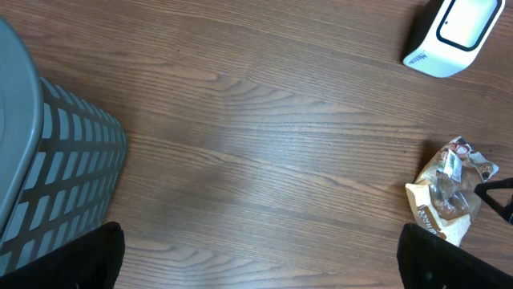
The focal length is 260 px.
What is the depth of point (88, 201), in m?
0.301
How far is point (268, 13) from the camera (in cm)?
43.6
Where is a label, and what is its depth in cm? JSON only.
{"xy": [453, 161], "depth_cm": 43.4}
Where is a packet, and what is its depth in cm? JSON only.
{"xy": [444, 200], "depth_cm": 43.2}
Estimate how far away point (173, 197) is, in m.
0.416
